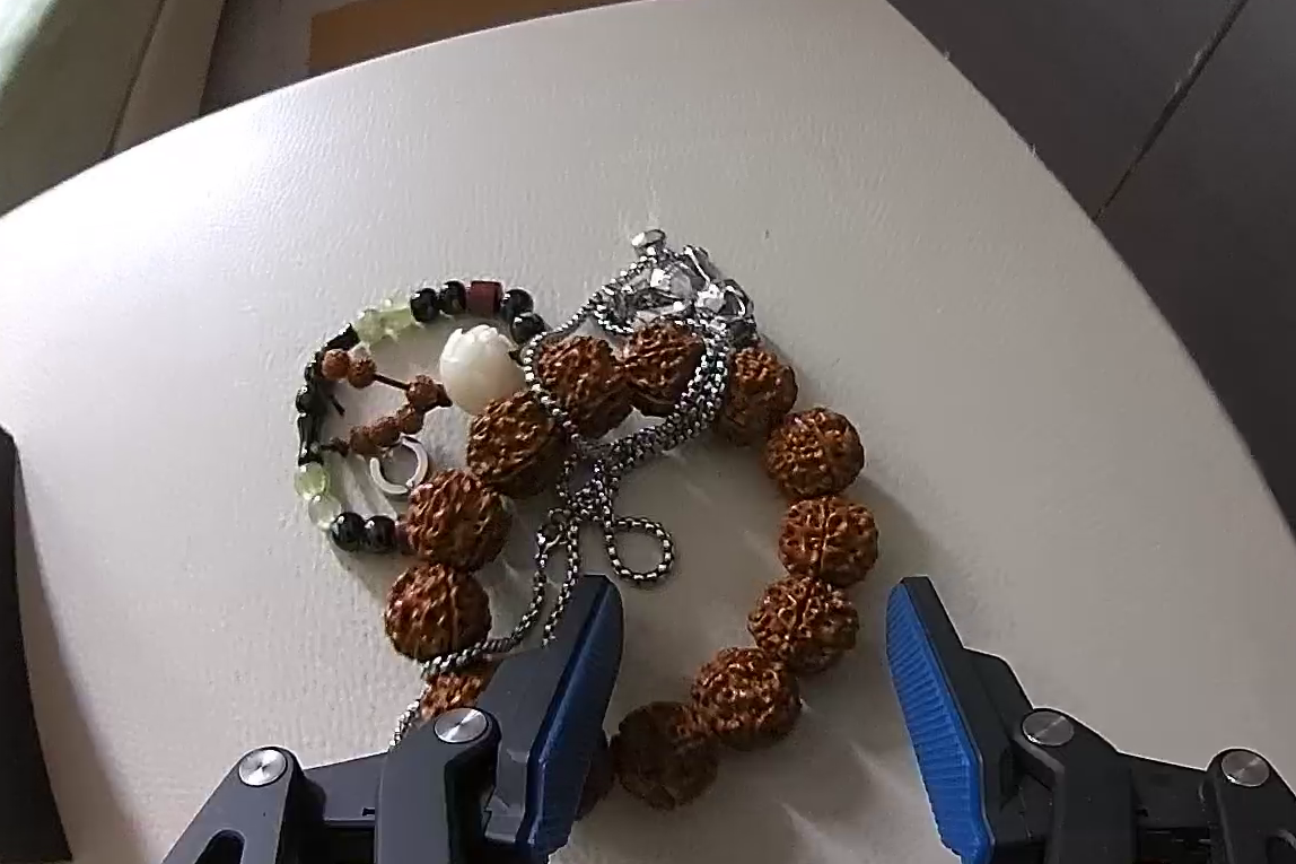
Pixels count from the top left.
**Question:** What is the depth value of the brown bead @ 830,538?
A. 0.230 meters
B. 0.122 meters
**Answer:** B. 0.122 meters

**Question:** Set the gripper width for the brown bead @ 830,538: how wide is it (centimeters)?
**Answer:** 1.8 centimeters.

